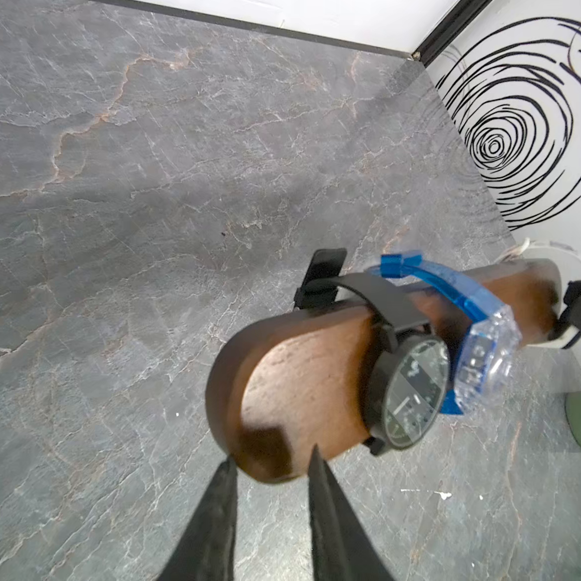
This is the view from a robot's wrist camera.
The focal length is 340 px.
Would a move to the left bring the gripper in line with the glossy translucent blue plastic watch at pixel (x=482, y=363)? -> No
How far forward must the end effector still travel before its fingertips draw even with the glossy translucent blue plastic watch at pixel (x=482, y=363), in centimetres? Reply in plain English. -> The approach depth from the fingertips to the glossy translucent blue plastic watch at pixel (x=482, y=363) is about 4 centimetres.
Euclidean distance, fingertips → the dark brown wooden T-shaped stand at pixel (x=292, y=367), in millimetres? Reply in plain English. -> The dark brown wooden T-shaped stand at pixel (x=292, y=367) lies roughly 28 millimetres from the fingertips.
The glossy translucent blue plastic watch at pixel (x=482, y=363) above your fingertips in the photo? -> Yes.
